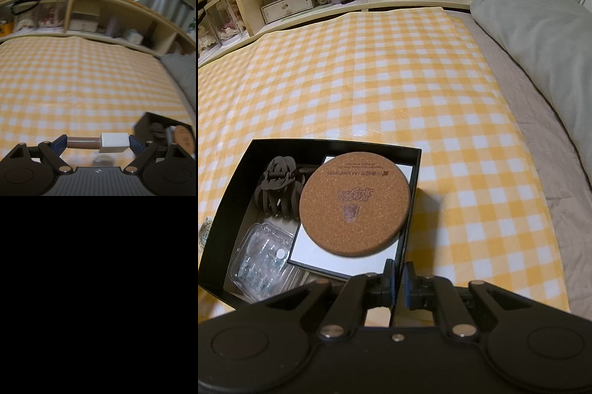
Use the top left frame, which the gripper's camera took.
Q1. what is distance of the checked cloth at (68, 83) to the camera
(in cm) Round it.
A1. About 33 cm

Q2. Estimate how far from the lens the white-and-brown adapter at (98, 142) is. (in cm) Round it.
A2. About 13 cm

Q3. Along the viewing direction, how far away is pixel (115, 149)? (in cm) Round it.
A3. About 12 cm

